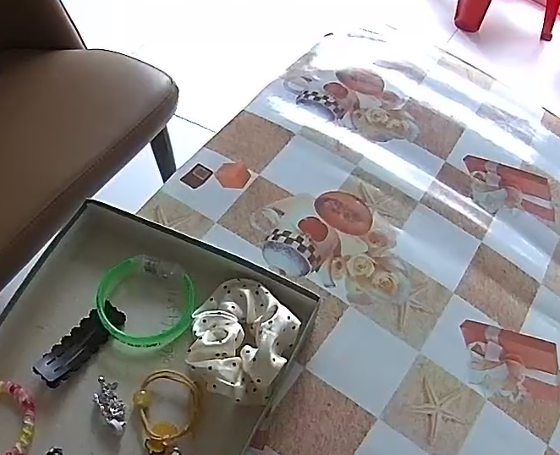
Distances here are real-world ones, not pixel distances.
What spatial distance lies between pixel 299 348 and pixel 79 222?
0.682 feet

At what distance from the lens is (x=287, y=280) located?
0.379 meters

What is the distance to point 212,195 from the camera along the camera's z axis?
464mm

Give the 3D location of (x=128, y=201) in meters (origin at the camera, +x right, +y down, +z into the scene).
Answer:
(-0.335, -0.065, 1.135)

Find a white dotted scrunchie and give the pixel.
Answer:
(244, 340)

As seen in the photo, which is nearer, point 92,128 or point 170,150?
point 92,128

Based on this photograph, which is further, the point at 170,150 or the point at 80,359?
the point at 170,150

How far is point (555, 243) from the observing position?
454mm

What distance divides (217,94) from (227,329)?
112.0cm

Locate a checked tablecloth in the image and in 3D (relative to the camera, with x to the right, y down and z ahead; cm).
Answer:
(475, 306), at (16.6, 5.9, 41.4)

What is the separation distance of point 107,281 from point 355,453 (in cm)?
22.8

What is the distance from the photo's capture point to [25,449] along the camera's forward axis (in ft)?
1.061

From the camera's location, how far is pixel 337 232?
17.59 inches

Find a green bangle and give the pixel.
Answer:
(147, 308)

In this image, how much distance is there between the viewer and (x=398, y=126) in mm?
518

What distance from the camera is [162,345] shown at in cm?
37.7

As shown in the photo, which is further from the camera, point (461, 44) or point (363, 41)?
point (461, 44)

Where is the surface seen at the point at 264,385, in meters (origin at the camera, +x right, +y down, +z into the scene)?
(-0.009, 0.102, 0.327)

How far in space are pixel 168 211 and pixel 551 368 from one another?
1.168 feet

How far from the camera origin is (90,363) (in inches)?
14.40
